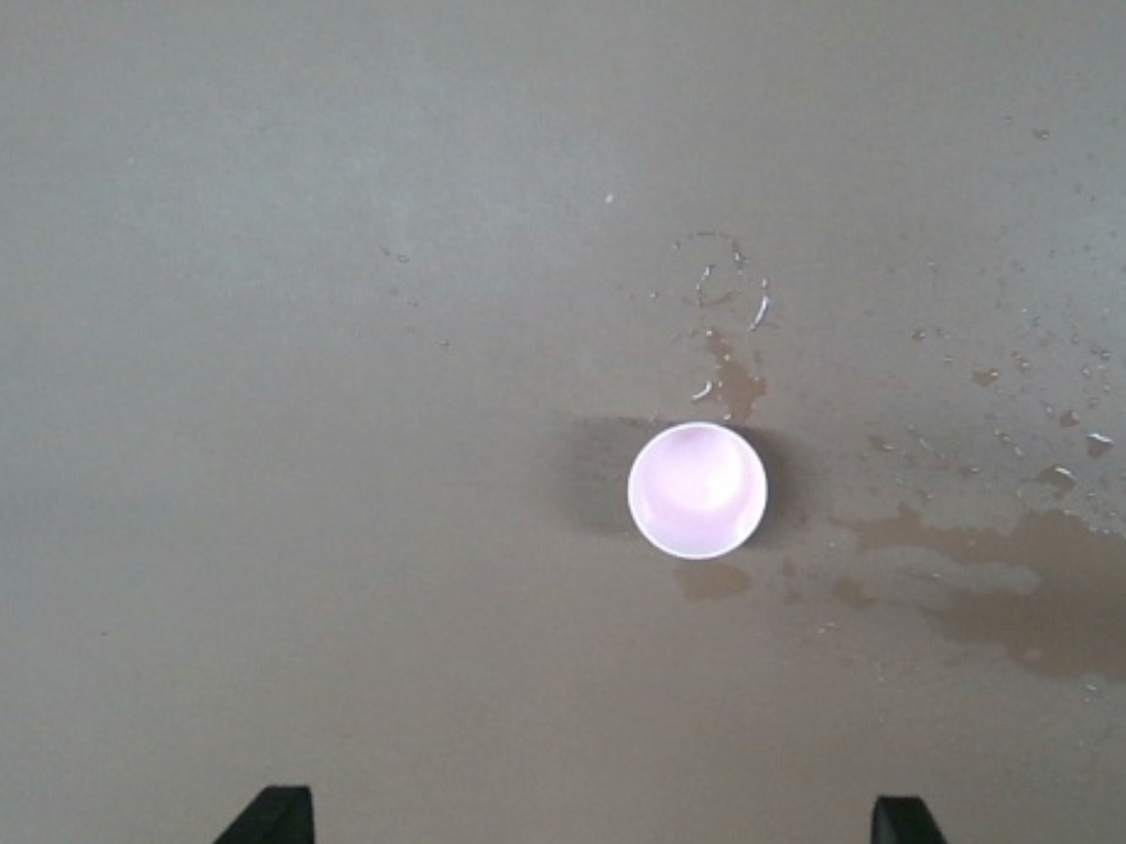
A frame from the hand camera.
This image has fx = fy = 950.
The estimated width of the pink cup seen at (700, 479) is 8.3 centimeters.
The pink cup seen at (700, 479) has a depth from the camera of 59.5 centimeters.
